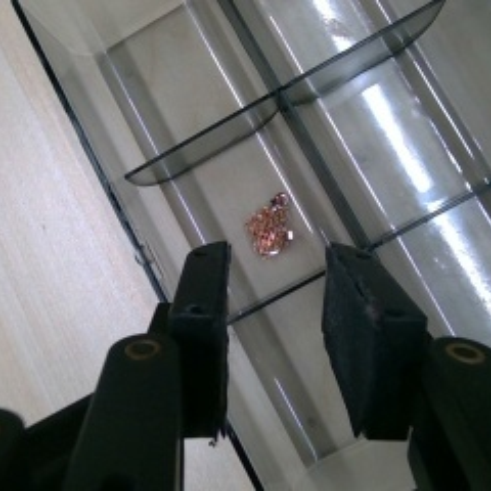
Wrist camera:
Width of the small rose-gold trinket at pixel x=271, y=224 please.
1.8 cm
How far back from the lens is the small rose-gold trinket at pixel x=271, y=224?
Options: 26.1 cm | 10.6 cm | 16.6 cm | 40.8 cm
16.6 cm
